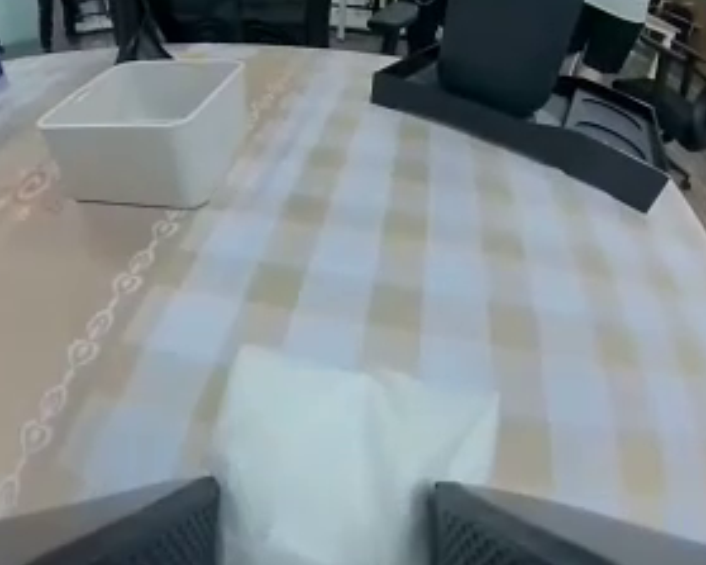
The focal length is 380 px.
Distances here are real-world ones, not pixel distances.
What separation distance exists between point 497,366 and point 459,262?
7.7cm

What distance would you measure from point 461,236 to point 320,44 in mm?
645

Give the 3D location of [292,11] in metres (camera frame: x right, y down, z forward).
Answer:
(-0.109, -0.512, 0.637)

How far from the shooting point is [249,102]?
38.7 centimetres

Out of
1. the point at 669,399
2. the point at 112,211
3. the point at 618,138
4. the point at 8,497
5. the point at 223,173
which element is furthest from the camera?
the point at 618,138

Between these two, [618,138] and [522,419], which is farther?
[618,138]

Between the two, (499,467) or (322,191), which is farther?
(322,191)

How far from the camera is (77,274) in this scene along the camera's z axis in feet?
0.699

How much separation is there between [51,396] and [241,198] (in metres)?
0.181

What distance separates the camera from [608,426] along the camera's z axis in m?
0.174

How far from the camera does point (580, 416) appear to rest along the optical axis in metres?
0.177

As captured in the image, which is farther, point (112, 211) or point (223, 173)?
point (223, 173)

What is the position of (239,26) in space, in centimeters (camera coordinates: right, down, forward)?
(-22.8, -53.1, 69.3)

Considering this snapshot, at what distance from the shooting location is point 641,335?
21.6 centimetres

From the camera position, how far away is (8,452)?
0.446ft

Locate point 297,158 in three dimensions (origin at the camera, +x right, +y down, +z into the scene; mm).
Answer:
(-47, -105, 315)

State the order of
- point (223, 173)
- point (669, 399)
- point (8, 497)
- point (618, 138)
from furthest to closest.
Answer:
point (618, 138), point (223, 173), point (669, 399), point (8, 497)

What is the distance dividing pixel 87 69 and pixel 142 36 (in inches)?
5.99

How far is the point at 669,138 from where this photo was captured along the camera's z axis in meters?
1.657

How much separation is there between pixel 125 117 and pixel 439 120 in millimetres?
308

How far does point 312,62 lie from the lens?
1.596 feet

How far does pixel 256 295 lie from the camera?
214 millimetres

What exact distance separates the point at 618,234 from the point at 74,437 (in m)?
0.397
